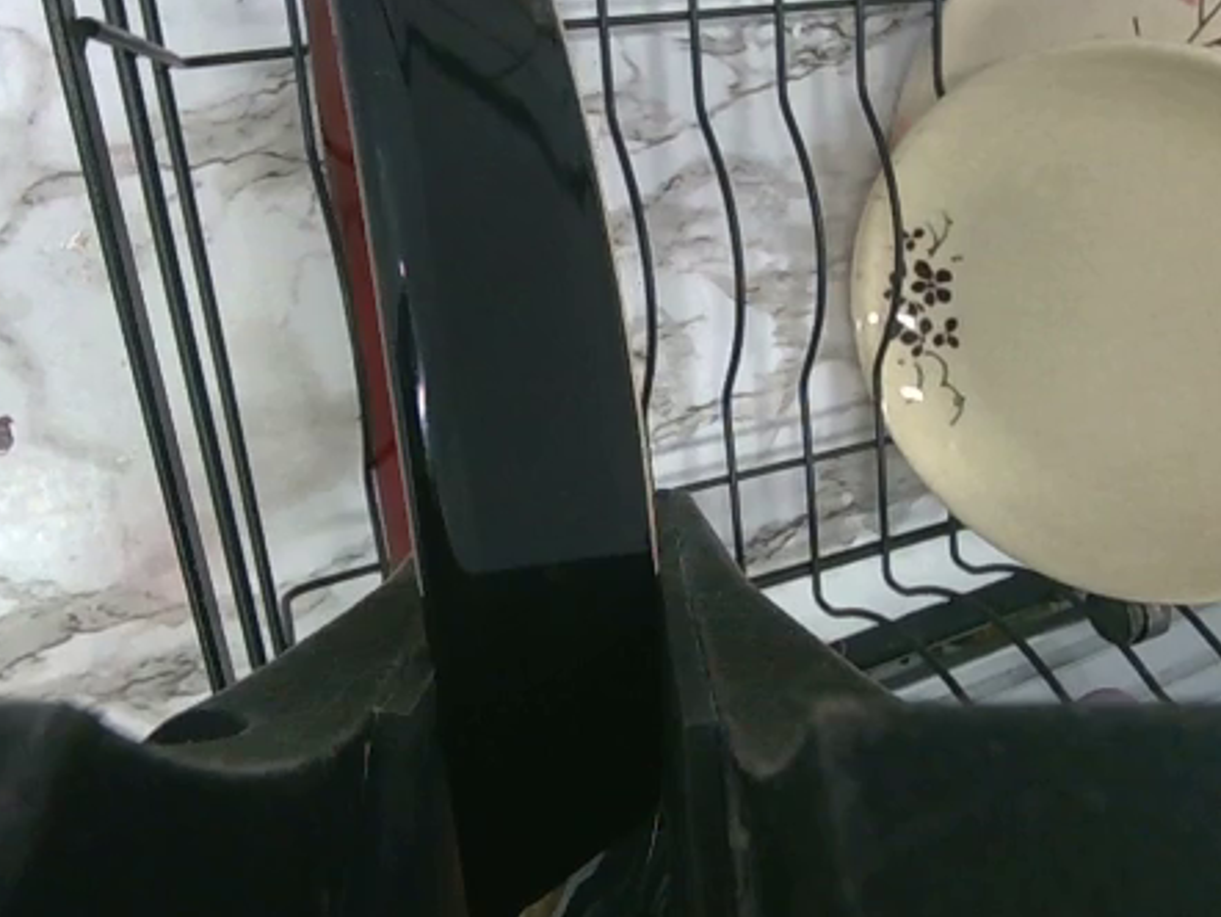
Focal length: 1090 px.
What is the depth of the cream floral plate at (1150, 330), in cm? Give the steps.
Physical size: about 14.6 cm
Opposite edges: (1146, 45), (1146, 597)
Size in the image = 597 - 45 = 552 px
Distance = focal length * physical size / size in the image = 1090 * 14.6 / 552 = 28.8 cm
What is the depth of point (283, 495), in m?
0.297
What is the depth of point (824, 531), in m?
0.365
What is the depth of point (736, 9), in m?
0.297
